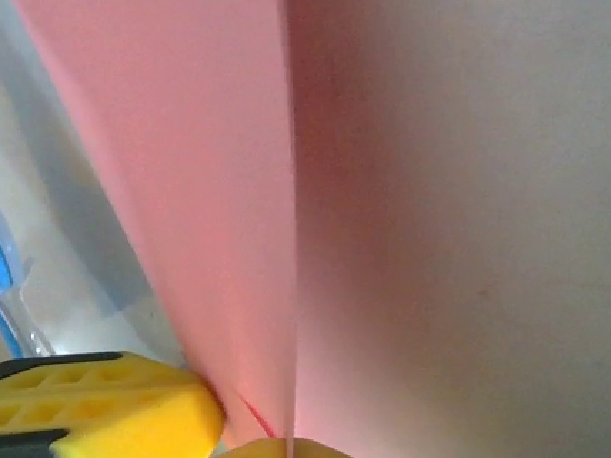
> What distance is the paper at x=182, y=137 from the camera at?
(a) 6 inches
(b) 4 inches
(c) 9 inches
b
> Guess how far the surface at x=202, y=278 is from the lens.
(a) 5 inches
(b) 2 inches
a
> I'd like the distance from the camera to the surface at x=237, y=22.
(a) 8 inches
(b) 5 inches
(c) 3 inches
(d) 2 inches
c
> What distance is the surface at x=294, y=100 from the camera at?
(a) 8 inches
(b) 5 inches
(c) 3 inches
c
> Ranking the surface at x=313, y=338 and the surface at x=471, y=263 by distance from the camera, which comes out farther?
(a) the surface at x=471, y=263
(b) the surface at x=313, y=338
b
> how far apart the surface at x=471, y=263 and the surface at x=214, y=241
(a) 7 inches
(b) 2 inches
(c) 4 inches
b
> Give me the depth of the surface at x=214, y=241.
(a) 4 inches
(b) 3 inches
a
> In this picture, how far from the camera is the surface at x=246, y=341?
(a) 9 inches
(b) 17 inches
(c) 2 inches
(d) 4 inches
d
